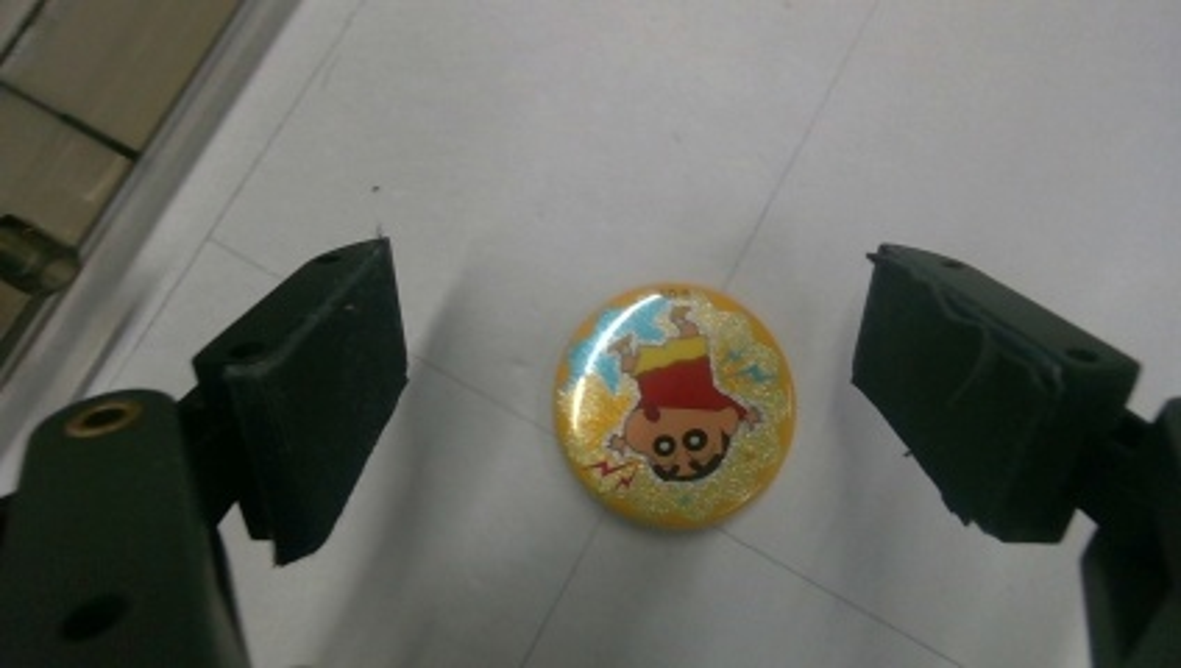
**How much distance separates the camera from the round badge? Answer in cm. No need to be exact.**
11 cm

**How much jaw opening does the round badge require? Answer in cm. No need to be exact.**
4 cm

